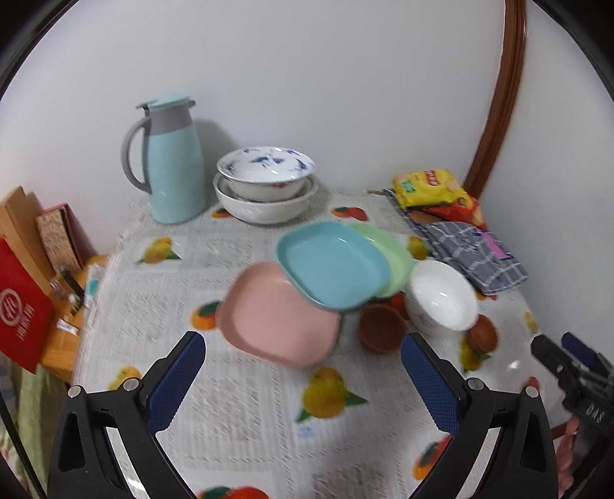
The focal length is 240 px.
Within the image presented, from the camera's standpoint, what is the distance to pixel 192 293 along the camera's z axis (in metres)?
0.306

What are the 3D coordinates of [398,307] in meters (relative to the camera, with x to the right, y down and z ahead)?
(0.145, 0.060, 0.335)

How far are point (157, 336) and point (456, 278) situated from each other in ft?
1.458

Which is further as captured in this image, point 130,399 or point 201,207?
point 201,207

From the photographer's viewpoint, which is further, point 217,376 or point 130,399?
point 217,376

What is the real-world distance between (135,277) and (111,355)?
0.134 meters

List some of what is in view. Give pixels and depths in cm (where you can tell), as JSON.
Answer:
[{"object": "larger white bowl", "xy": [265, 205], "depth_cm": 35.8}, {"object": "checked cloth", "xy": [472, 251]}, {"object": "red bag", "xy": [23, 319]}, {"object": "pink plate", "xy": [278, 317], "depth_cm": 29.6}, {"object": "light blue jug", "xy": [173, 161], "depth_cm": 32.7}, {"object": "blue-patterned bowl", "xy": [265, 173], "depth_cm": 47.5}]

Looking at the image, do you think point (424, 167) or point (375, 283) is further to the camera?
point (424, 167)

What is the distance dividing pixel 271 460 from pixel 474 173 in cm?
88.1

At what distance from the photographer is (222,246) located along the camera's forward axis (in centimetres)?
37.6

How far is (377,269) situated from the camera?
0.315 m

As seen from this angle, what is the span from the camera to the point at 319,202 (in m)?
0.504

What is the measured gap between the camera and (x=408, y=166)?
57.4 centimetres

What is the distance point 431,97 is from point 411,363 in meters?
0.649

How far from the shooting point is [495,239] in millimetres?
455

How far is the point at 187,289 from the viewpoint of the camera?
0.309 m

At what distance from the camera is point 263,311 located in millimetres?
299

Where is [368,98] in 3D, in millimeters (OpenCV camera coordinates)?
(150, -389, 425)
